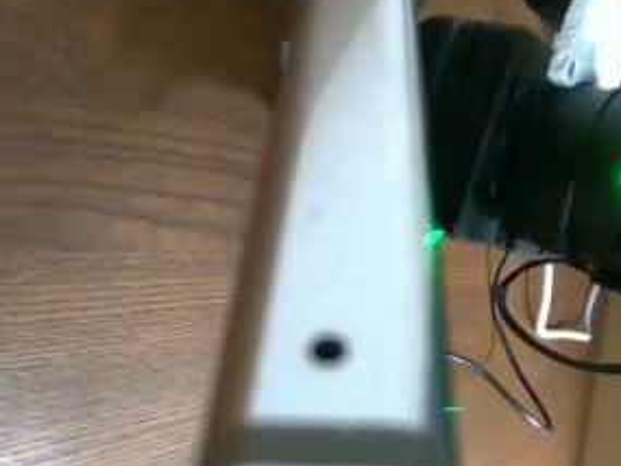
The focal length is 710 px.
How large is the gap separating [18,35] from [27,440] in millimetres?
114

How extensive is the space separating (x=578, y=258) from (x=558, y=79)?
5.9 centimetres

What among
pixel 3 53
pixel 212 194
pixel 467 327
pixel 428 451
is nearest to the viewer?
pixel 428 451

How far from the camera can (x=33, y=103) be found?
0.198m

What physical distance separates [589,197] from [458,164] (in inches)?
1.59

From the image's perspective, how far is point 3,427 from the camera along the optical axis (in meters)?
0.204

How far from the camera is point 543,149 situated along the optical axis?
0.704 feet

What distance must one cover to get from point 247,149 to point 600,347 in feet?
2.468

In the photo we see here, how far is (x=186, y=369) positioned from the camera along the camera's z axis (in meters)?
0.261

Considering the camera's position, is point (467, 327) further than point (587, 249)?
Yes

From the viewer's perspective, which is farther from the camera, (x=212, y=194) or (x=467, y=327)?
(x=467, y=327)

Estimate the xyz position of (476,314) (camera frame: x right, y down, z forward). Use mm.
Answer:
(117, 58, 492)

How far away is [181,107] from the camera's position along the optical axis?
0.791ft

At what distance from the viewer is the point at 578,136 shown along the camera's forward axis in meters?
0.208

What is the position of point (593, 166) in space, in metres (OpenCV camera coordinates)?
(0.085, -0.020, 0.204)

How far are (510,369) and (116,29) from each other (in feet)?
1.508

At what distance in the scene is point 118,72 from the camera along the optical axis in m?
0.219

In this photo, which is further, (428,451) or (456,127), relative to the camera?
(456,127)

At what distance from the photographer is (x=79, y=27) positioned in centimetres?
20.5

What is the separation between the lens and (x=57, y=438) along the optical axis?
0.719 ft

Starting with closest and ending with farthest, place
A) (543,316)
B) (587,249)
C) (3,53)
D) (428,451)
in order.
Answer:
(428,451), (3,53), (587,249), (543,316)

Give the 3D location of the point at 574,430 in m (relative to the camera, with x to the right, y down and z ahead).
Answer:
(0.314, 0.235, 0.819)

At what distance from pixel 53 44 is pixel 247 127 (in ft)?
0.278
